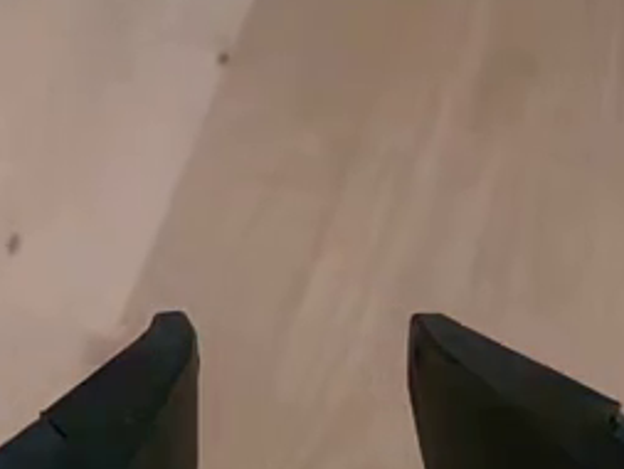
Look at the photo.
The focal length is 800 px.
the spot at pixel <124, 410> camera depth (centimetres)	7
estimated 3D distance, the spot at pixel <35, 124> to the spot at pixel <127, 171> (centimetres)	3
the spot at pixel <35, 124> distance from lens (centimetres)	23
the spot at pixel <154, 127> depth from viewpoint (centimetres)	24
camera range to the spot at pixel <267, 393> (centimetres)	24
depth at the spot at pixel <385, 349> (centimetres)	25
